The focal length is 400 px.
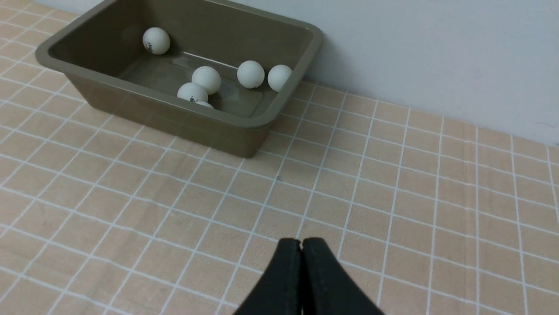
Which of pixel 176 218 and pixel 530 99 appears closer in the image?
pixel 176 218

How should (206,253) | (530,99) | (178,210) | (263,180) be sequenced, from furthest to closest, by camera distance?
(530,99), (263,180), (178,210), (206,253)

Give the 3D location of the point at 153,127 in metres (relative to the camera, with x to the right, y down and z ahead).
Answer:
(-0.175, -0.048, 0.518)

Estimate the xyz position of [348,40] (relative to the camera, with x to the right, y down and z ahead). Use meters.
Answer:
(0.084, -0.172, 0.552)

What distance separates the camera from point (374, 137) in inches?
21.36

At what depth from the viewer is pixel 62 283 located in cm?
38.1

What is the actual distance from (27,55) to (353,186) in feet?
1.739

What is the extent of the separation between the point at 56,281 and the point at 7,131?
0.780 feet

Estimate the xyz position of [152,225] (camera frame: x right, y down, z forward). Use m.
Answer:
(-0.146, 0.066, 0.428)

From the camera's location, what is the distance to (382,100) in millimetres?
598

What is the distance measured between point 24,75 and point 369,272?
0.550m

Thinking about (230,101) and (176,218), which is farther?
(230,101)

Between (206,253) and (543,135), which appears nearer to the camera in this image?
(206,253)

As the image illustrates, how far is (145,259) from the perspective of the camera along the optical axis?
40.3 cm

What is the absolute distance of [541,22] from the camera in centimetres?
45.2

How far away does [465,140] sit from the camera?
55.1 cm

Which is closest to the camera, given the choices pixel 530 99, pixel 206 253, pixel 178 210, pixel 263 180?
pixel 206 253

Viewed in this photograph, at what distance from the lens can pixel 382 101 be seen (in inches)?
23.38

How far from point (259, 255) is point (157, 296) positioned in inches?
4.14

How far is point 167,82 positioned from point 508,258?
0.498m

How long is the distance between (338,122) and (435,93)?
145 mm

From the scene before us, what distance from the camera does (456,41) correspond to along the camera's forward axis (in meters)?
0.501

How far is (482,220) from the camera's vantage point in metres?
0.465
